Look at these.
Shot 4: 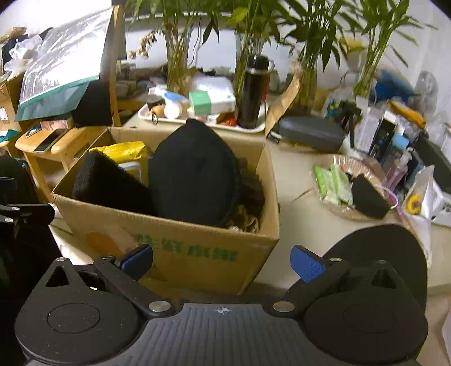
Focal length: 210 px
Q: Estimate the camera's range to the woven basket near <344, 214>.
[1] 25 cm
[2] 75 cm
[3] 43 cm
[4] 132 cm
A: [3] 43 cm
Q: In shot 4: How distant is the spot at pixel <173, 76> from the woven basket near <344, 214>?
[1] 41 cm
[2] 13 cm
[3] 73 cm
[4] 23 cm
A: [3] 73 cm
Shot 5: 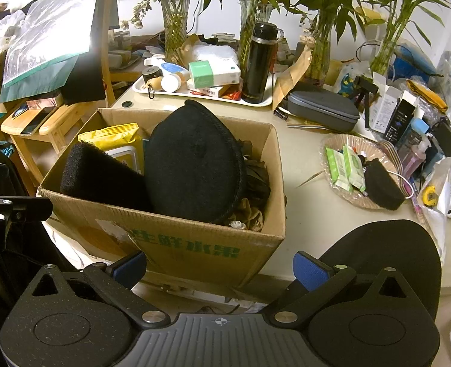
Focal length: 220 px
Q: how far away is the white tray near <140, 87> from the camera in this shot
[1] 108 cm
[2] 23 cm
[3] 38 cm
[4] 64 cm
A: [4] 64 cm
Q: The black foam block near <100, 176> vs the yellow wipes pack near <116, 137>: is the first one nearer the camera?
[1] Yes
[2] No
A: [1] Yes
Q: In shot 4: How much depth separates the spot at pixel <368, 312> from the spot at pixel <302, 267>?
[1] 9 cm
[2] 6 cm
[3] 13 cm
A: [2] 6 cm
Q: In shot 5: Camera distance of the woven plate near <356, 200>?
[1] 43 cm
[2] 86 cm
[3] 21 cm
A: [1] 43 cm
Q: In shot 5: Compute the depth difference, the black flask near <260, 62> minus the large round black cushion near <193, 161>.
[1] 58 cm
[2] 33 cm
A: [2] 33 cm
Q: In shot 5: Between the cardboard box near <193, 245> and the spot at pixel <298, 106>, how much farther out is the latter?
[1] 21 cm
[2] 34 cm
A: [2] 34 cm
